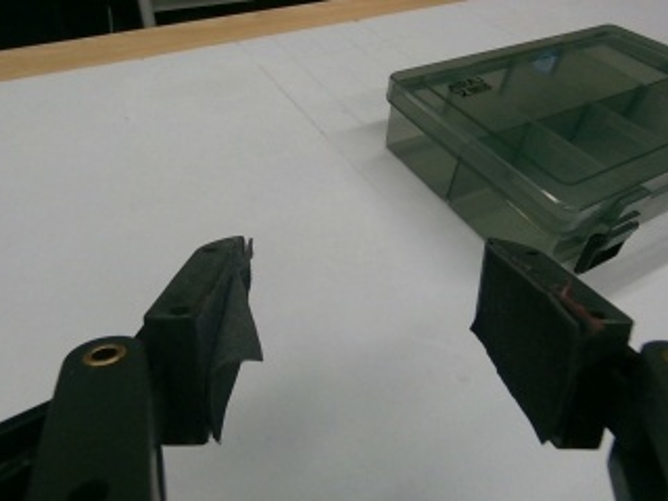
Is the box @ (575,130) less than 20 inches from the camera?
Yes
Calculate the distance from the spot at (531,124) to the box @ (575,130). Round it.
It comes to 2 inches.
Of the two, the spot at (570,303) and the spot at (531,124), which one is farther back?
The spot at (531,124) sits farther back.
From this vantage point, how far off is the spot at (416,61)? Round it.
Looks like 15 inches.
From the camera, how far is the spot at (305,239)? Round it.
Estimated at 9 inches.
